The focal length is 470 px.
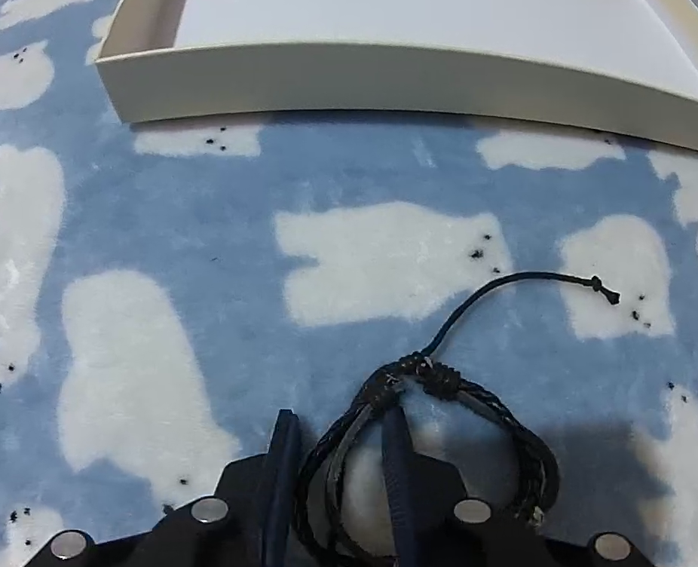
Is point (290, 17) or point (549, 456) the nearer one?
point (549, 456)

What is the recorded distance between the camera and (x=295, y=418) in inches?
4.79

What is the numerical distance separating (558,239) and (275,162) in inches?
4.09

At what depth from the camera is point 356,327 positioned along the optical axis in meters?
0.14

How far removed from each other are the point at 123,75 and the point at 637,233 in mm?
201

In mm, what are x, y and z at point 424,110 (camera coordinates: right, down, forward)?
(29, -67, 169)

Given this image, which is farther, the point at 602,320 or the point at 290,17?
the point at 290,17

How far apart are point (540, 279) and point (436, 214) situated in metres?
0.04

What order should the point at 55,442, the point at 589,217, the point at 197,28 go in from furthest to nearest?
the point at 197,28, the point at 589,217, the point at 55,442

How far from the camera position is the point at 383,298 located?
0.462 ft

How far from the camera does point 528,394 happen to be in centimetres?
13.3

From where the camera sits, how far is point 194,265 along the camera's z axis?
0.14m

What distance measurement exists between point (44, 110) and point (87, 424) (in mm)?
138

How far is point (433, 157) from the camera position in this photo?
0.539ft

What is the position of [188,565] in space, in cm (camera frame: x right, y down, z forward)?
(-2.5, 4.4, 6.0)

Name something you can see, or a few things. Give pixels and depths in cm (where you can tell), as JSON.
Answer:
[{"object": "white tray", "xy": [415, 71], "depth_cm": 15.0}, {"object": "black braided leather bracelet", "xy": [438, 433]}]

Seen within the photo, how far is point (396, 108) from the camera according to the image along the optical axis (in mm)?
168

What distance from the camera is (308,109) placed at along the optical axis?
0.17 metres
